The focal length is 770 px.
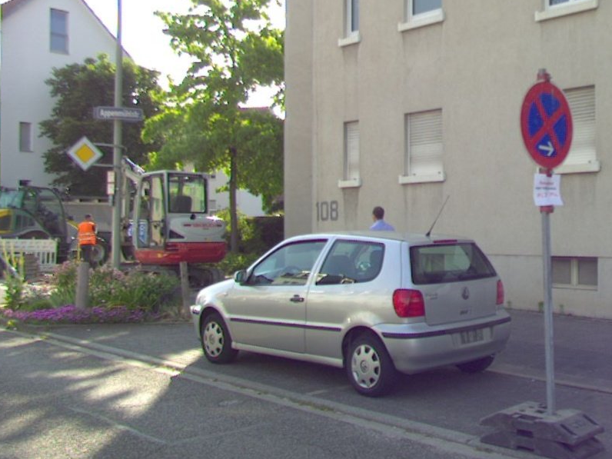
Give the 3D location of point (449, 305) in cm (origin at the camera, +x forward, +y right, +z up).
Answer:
(661, 126, -65)

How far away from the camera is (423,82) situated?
13478 mm

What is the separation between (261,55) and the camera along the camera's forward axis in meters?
23.6

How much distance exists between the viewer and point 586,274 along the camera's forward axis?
10.9 meters

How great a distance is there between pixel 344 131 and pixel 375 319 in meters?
9.14

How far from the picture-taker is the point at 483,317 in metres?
6.87

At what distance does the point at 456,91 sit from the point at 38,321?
7383 millimetres

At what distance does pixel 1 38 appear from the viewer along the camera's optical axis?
39836 mm

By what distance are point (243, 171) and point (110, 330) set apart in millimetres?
12640

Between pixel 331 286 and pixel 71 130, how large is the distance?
31.8 metres

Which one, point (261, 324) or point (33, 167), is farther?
point (33, 167)

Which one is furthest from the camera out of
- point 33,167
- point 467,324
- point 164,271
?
point 33,167

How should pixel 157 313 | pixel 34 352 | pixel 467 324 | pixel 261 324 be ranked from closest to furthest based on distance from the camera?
1. pixel 467 324
2. pixel 261 324
3. pixel 34 352
4. pixel 157 313

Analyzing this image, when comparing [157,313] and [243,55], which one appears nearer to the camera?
[157,313]

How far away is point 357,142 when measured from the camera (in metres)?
14.9

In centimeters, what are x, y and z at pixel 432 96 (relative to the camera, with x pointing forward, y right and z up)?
(1330, 223, 228)

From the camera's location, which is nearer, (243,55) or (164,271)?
(164,271)

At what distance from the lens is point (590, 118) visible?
10.8 m

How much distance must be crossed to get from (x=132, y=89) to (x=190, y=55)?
14.1m

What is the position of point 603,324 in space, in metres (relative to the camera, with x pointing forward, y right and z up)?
(10.55, 4.28, -1.34)

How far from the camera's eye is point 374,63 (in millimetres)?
14543

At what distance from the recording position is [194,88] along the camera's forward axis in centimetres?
2376

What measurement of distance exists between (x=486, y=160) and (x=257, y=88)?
40.2ft
